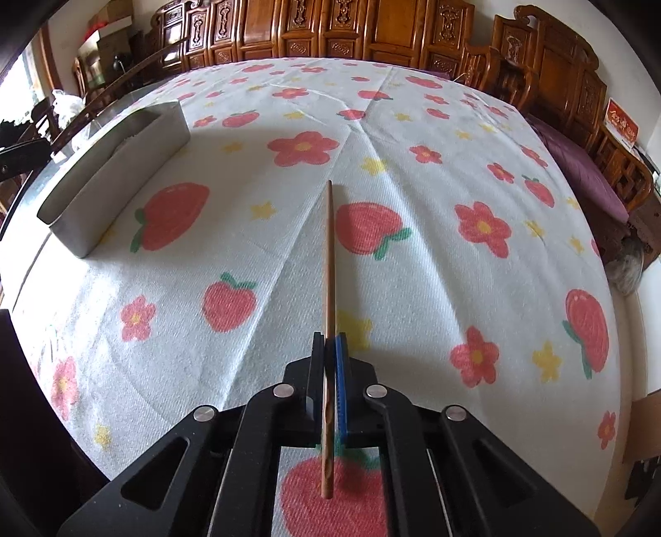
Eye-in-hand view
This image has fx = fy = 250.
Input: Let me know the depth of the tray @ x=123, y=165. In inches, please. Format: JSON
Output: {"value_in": 6.6}
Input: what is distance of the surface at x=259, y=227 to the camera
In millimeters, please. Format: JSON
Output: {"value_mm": 170}
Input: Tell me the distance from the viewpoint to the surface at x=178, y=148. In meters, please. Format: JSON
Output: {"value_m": 0.233}
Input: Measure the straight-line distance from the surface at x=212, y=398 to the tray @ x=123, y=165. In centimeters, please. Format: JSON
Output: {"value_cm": 22.8}
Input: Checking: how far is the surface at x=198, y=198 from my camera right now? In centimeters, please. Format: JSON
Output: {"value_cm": 18.7}
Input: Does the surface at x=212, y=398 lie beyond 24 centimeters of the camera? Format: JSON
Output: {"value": false}
